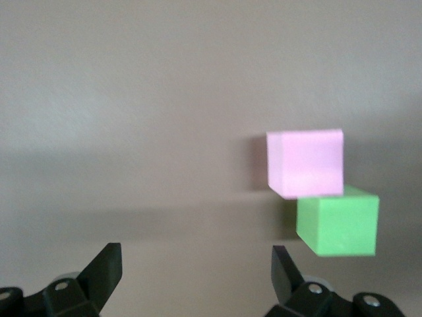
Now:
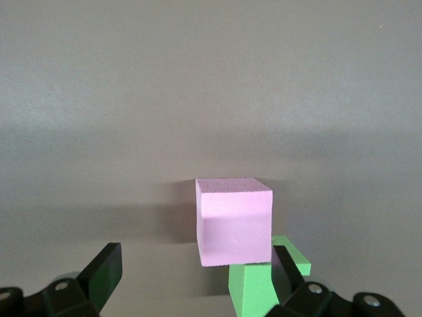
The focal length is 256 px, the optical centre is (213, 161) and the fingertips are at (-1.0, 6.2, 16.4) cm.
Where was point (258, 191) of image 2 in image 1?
[329, 132]
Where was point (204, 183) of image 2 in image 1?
[276, 133]
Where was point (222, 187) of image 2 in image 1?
[295, 133]
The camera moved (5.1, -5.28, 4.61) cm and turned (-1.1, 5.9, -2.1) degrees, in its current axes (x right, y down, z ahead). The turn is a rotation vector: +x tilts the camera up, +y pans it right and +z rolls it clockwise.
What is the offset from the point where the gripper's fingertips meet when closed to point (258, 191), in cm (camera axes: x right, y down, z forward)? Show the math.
Match in image 1: (329, 132)
Lens distortion: small
Without the rotation = (329, 132) rotated by (1.1, -5.9, 2.1) degrees = (300, 132)
Shift in y = 132 - 191 = -59 px
Pixels from centre = 132 - 161 = -29 px
Depth = (focal length * move down - pixels from centre * move ahead) / shift = (256 * (-5.28) - (-29) * 4.61) / (-59) = (-1351.68 - (-133.69)) / (-59) = -1217.99 / (-59) = 20.6 cm
Right of the camera = (x - centre x) * depth / focal length = (258 - 213) * 20.6 / 256 = 3.6 cm
Down from the camera = (y - centre y) * depth / focal length = (191 - 161) * 20.6 / 256 = 2.4 cm
Offset = (right, down, depth) - fingertips = (3.6, 2.4, 20.6) - (-1.0, 6.2, 16.4) = (4.6, -3.8, 4.2) cm
Would the fingertips close on that exact spot? no
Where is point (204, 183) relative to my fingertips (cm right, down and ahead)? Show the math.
Match in image 1: (276, 133)
Lens distortion: small
Without the rotation = (276, 133) rotated by (1.1, -5.9, 2.1) degrees = (250, 130)
Shift in y = 130 - 183 = -53 px
Pixels from centre = 130 - 161 = -31 px
Depth = (focal length * move down - pixels from centre * move ahead) / shift = (256 * (-5.28) - (-31) * 4.61) / (-53) = (-1351.68 - (-142.91)) / (-53) = -1208.77 / (-53) = 22.8 cm
Right of the camera = (x - centre x) * depth / focal length = (204 - 213) * 22.8 / 256 = -0.8 cm
Down from the camera = (y - centre y) * depth / focal length = (183 - 161) * 22.8 / 256 = 2.0 cm
Offset = (right, down, depth) - fingertips = (-0.8, 2.0, 22.8) - (-1.0, 6.2, 16.4) = (0.2, -4.2, 6.4) cm
Would the fingertips close on that exact spot? no
